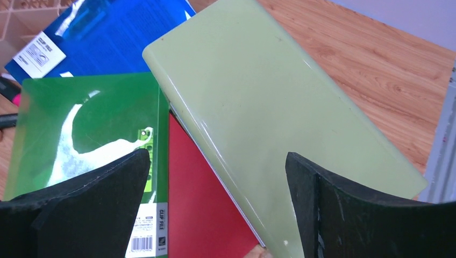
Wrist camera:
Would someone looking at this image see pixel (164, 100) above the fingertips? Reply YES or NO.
YES.

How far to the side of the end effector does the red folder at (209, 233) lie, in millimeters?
Around 17 millimeters left.

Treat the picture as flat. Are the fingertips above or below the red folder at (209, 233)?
In the picture, the fingertips are above the red folder at (209, 233).

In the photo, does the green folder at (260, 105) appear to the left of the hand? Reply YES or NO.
NO.

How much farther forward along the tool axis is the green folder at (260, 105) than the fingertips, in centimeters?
Roughly 8.1 centimeters ahead of the tips.

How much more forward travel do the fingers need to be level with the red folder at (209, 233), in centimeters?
1.4 centimeters in the pointing direction.

